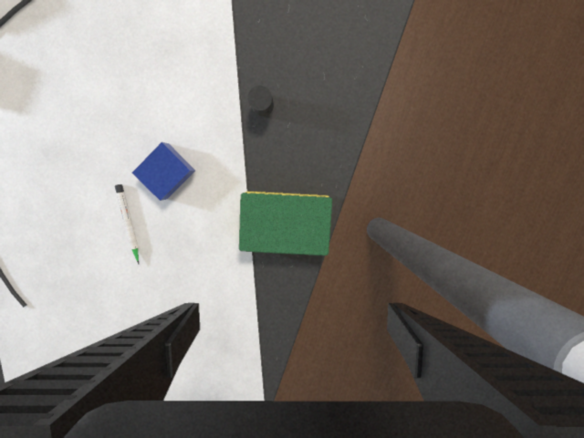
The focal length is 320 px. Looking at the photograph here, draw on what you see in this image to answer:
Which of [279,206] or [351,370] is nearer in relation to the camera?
[279,206]

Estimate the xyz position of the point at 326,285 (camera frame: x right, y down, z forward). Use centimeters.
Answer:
(13.4, 26.0, 127.3)

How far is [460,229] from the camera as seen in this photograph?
1242mm

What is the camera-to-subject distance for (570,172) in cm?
121.3

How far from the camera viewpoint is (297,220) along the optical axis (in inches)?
12.59

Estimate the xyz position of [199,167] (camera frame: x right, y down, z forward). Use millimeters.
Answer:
(-98, -55, 342)

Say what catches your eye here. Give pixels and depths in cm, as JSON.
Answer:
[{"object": "pen", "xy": [127, 220], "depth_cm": 34.3}, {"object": "sponge", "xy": [285, 223], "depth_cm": 32.0}, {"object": "block", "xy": [163, 171], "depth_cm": 32.3}]

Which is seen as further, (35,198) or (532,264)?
(532,264)

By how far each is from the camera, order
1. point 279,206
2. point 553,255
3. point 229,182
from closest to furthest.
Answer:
point 279,206, point 229,182, point 553,255

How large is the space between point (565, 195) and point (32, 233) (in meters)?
1.582

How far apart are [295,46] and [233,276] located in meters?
0.249

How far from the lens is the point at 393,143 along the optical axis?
1197 mm

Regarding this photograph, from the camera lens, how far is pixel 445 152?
120.2cm

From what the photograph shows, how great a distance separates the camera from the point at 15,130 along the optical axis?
0.337m

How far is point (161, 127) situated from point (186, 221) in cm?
10.1

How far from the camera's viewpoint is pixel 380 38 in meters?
0.326

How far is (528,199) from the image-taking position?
1.226 metres

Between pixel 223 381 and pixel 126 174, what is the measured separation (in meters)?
0.257
